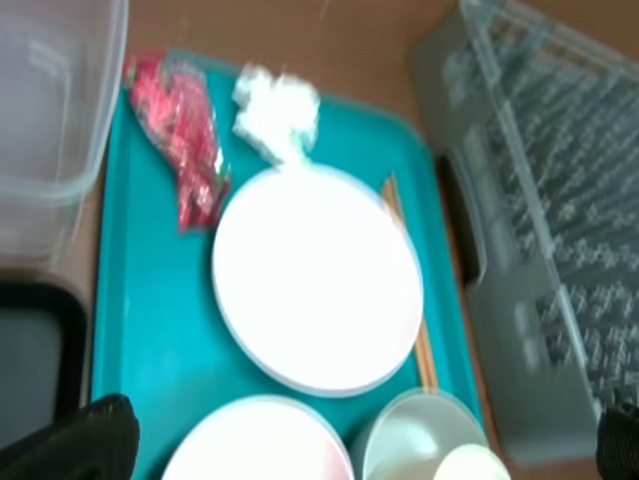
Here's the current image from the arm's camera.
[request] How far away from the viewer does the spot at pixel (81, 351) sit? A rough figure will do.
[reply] about 30 centimeters
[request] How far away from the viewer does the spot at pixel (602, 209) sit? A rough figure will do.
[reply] about 63 centimeters
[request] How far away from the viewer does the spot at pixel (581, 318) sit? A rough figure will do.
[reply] about 53 centimeters
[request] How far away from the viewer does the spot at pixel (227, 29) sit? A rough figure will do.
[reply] about 46 centimeters
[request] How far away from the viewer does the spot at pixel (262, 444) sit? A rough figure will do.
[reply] about 32 centimeters
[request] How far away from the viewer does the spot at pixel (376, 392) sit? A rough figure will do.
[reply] about 39 centimeters
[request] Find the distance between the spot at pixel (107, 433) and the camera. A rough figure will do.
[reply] about 9 centimeters
